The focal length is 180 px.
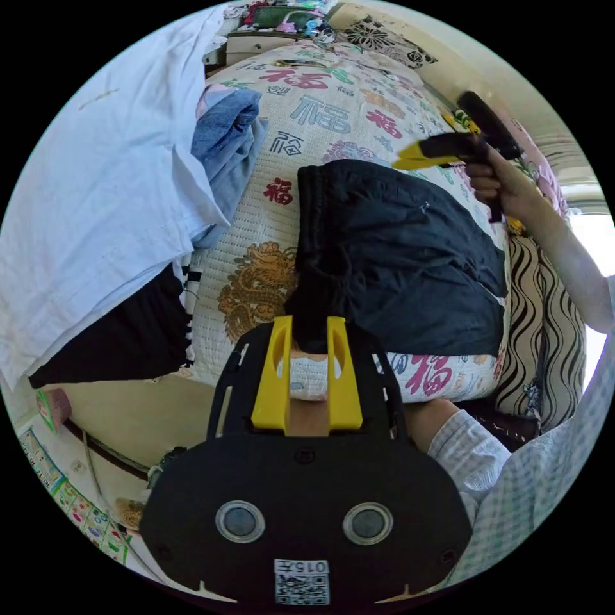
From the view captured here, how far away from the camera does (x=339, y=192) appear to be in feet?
1.095

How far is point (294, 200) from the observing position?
329 millimetres
